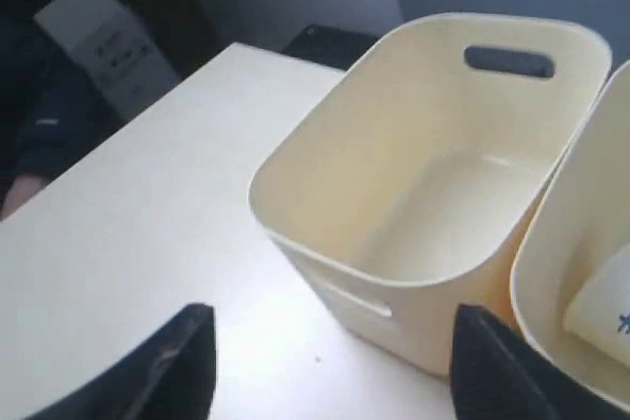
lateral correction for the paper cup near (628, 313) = right
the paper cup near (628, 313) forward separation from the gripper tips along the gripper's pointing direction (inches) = 6.1
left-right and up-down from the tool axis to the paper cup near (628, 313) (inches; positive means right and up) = 6.5, -3.6
